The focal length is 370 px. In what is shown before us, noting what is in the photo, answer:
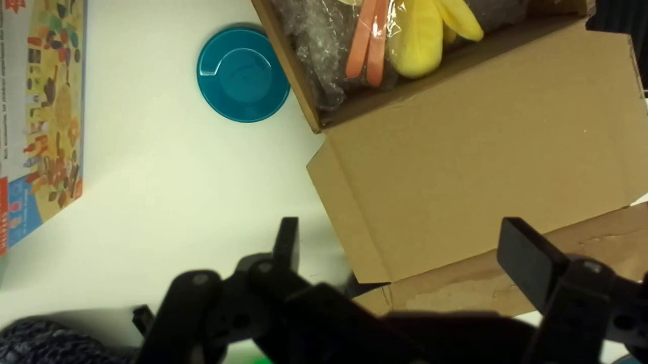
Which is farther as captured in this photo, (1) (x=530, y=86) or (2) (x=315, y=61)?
(2) (x=315, y=61)

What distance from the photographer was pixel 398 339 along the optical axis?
3.03 inches

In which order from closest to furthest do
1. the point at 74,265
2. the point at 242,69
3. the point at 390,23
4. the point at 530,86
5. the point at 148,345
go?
1. the point at 148,345
2. the point at 530,86
3. the point at 390,23
4. the point at 242,69
5. the point at 74,265

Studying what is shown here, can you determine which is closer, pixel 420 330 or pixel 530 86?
pixel 420 330

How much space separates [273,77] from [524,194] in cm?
27.5

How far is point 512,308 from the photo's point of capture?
33.6 centimetres

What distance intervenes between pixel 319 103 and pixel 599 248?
0.275m

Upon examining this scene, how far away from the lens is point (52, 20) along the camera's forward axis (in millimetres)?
321

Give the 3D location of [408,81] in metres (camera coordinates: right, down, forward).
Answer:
(0.075, -0.093, 0.339)

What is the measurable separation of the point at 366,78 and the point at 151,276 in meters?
0.365

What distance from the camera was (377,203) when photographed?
0.340 meters

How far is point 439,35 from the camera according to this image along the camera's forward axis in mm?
327

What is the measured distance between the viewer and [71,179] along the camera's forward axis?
397 mm

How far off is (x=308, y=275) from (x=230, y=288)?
1.305 feet

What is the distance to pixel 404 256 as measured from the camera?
1.154ft

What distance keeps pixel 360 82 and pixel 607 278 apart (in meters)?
0.286

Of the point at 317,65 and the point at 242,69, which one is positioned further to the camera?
the point at 242,69

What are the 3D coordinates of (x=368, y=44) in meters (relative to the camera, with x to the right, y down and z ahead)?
(0.038, -0.124, 0.331)

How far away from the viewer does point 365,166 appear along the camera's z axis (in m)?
0.331

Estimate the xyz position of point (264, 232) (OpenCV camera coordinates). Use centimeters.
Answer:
(-8.0, 6.3, 47.2)

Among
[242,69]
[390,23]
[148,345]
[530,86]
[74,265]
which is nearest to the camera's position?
[148,345]

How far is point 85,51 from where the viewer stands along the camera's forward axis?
38.4 cm

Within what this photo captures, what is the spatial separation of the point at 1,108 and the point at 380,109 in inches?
11.43
